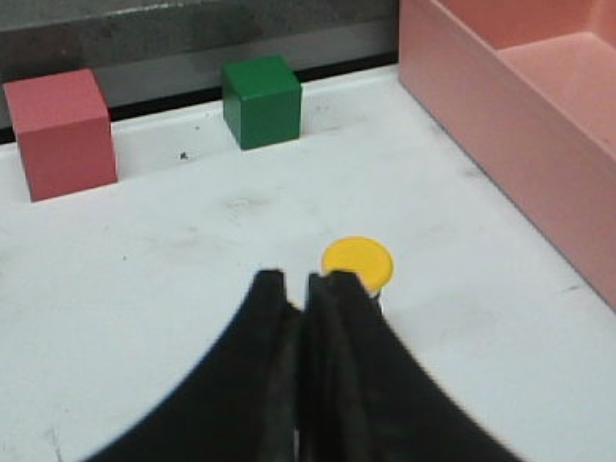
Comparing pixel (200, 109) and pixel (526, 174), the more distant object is pixel (200, 109).
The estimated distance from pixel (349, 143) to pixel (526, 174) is 6 in.
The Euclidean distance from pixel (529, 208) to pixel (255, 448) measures 19 in.
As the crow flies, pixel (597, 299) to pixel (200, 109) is 13 in.
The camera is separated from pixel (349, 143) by 24 in.
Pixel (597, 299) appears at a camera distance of 20 in.
